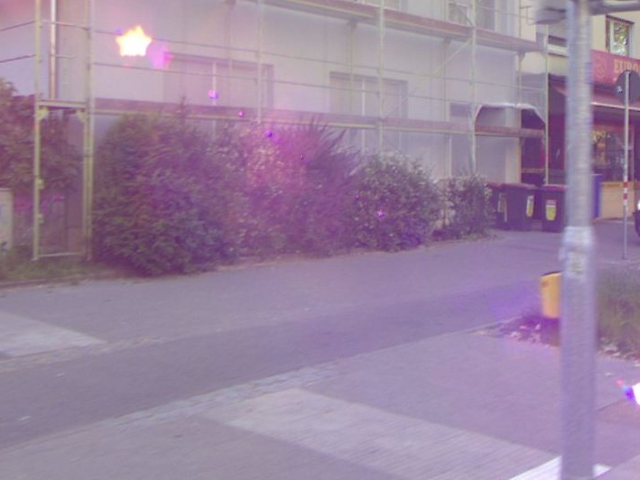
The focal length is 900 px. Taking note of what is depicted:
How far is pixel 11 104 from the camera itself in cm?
1207

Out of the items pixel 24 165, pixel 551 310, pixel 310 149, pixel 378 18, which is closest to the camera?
pixel 551 310

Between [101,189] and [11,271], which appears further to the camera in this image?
[101,189]

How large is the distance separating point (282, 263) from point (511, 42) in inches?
367

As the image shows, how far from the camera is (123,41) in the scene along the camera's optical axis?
43.9 feet

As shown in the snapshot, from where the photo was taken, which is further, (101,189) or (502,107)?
(502,107)

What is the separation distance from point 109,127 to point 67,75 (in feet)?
3.60

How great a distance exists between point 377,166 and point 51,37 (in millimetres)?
6501

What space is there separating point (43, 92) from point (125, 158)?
134 centimetres

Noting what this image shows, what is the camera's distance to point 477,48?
66.5 feet

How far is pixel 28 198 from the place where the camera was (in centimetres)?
1218

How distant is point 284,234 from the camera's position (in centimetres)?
1398

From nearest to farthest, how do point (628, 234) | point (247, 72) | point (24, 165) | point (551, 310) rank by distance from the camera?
point (551, 310) < point (24, 165) < point (247, 72) < point (628, 234)

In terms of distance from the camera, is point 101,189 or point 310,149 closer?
point 101,189

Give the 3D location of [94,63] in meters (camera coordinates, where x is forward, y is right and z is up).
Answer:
(12.37, -3.15, 2.37)

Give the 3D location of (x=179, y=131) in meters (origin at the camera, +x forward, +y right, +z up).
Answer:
(12.37, -1.96, 1.46)

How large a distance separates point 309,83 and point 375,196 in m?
2.50

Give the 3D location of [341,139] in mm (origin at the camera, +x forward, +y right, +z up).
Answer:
(14523, 350, 1579)

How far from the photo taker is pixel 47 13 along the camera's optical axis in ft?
43.4

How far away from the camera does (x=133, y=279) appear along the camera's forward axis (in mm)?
11539

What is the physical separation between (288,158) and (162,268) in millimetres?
3158

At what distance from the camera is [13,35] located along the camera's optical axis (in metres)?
13.9

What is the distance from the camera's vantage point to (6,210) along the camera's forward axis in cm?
1180
